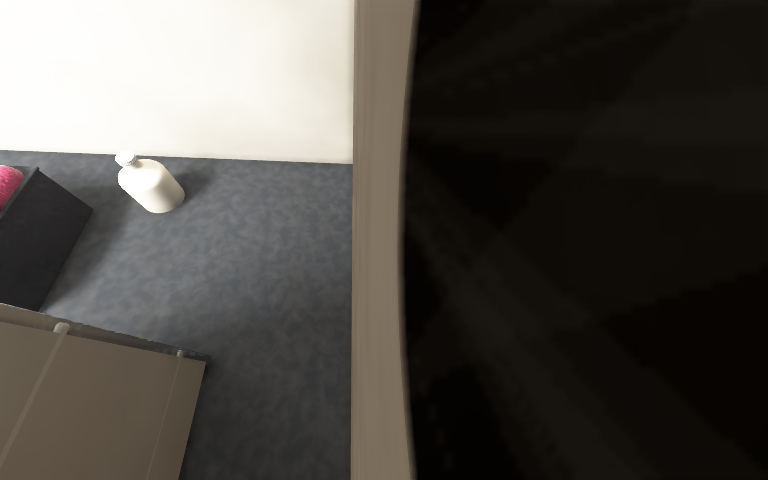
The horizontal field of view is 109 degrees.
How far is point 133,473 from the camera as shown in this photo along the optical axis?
2.188ft

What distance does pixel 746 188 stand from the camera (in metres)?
0.072

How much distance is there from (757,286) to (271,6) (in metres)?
1.270

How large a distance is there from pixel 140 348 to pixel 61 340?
21.9cm

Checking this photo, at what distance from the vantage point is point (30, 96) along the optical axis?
115.9 cm

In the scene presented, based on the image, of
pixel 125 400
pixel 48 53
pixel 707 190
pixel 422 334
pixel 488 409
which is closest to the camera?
pixel 707 190

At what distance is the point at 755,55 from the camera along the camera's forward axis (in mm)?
71

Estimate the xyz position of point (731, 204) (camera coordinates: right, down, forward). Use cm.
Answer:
(9.5, -1.0, 7.5)

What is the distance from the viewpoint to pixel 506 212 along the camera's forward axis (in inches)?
7.26

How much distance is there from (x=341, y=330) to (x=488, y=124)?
1.080 meters

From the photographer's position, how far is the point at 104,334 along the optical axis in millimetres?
593

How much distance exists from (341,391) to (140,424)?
22.96 inches

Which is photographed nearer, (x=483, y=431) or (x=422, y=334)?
(x=483, y=431)

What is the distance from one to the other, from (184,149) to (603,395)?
72.23 inches

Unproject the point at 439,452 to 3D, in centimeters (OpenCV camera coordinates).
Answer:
(6.4, 24.7, 31.8)

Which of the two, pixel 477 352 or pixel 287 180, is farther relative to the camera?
pixel 287 180

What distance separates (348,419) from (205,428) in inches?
19.26

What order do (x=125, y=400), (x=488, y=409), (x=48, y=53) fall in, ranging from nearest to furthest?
1. (x=488, y=409)
2. (x=125, y=400)
3. (x=48, y=53)

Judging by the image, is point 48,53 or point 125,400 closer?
point 125,400

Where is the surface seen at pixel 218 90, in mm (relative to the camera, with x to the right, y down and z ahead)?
(-709, -641, 1176)

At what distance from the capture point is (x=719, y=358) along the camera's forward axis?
7.7 cm

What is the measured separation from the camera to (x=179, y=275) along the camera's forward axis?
1185 mm

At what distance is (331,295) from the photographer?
121.5 cm
